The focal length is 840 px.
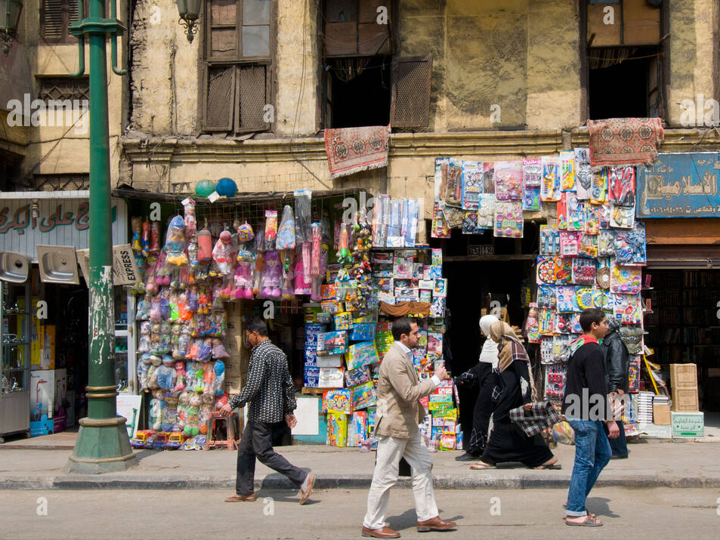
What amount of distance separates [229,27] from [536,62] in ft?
16.2

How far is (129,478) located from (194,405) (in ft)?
8.19

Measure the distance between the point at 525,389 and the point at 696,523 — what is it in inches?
113

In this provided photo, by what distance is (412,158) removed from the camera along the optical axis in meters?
12.8

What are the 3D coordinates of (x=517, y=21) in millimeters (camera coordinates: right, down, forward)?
(2426, -3837, 12747)

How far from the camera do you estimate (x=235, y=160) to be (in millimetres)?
13183

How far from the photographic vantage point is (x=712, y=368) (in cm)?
1531

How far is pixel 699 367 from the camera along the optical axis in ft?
50.4

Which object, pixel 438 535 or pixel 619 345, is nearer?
pixel 438 535

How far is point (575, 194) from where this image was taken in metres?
12.2

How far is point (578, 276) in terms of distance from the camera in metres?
12.2

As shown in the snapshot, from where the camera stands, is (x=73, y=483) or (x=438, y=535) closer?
(x=438, y=535)

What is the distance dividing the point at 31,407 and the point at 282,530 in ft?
24.9

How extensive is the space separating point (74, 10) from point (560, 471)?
10461mm

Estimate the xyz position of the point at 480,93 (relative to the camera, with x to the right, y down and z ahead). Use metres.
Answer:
(1.87, -2.74, 12.82)

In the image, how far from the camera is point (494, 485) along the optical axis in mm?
9717

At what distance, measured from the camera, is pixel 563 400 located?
24.3 ft

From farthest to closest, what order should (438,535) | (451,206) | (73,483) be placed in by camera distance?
(451,206)
(73,483)
(438,535)

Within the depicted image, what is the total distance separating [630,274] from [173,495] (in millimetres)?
7007

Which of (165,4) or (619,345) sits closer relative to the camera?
(619,345)

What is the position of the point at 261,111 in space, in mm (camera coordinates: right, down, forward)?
(-1576, -2529, 13307)

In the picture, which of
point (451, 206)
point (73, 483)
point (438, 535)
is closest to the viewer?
point (438, 535)

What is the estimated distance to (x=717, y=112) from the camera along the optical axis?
12238 mm
